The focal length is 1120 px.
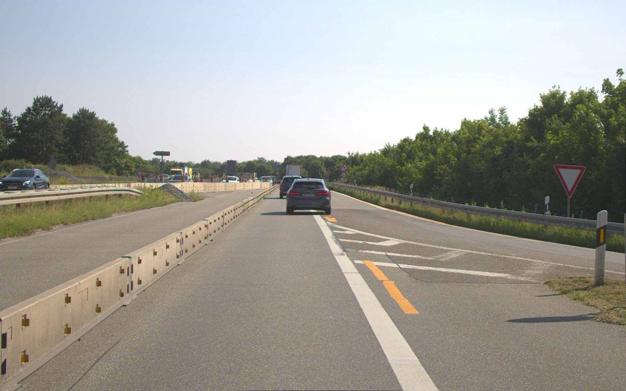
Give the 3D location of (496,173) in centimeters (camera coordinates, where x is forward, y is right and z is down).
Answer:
(5501, 915, -87)

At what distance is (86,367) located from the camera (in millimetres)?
8737

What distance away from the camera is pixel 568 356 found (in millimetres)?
9361

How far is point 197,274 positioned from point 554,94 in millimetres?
38279

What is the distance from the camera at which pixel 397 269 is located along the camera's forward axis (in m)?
18.0

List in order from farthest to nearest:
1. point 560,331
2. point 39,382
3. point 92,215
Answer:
1. point 92,215
2. point 560,331
3. point 39,382

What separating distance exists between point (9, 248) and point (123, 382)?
14882 millimetres

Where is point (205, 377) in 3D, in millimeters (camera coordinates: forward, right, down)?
(8301, -785, 1375)

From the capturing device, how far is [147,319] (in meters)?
11.7

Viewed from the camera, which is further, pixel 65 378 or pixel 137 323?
pixel 137 323

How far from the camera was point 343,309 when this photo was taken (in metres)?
12.6

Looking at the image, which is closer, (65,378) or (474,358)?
(65,378)

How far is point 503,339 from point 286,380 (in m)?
2.91

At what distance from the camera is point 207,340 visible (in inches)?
400

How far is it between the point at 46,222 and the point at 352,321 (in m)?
19.4

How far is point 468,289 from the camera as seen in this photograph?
1491cm

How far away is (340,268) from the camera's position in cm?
1836

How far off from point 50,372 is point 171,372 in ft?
3.03

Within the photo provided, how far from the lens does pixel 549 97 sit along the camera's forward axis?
173ft

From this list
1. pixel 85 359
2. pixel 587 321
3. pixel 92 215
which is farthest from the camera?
pixel 92 215

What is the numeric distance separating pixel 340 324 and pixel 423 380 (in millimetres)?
3115

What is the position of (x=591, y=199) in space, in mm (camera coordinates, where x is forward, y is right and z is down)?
(42666, 10735, 288)

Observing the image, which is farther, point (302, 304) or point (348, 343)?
point (302, 304)
